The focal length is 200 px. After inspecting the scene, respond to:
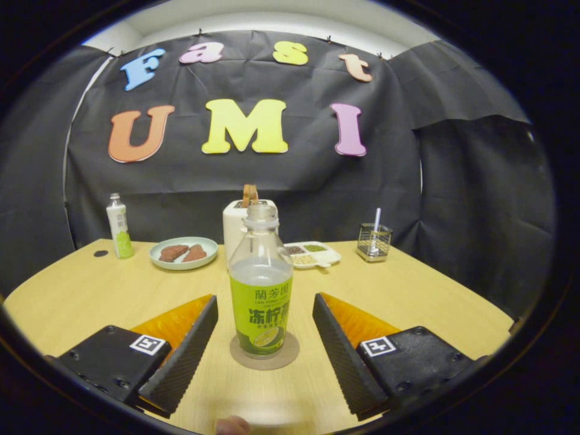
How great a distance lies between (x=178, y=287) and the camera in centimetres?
31.3

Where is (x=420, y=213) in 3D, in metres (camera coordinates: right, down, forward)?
(0.718, -0.029, 0.884)

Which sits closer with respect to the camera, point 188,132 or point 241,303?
point 241,303

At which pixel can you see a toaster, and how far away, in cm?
(236,226), 37.4 cm

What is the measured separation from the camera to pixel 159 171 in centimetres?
58.0

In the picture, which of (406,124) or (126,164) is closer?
(126,164)

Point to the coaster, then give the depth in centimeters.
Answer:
(264, 357), 17.3 centimeters

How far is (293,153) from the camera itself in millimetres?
713

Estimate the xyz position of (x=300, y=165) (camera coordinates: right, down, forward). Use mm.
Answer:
(43, -229, 723)

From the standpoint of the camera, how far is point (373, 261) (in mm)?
491

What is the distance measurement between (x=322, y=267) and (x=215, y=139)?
2.032ft

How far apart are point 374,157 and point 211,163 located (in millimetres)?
699

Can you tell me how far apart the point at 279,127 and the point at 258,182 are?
27.1 cm

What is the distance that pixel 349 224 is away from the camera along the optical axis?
0.818 meters

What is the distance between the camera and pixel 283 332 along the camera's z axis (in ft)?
0.582

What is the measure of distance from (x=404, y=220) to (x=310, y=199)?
1.744ft

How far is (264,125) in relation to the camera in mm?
674

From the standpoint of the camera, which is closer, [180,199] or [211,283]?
[211,283]

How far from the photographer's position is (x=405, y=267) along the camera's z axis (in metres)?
0.455
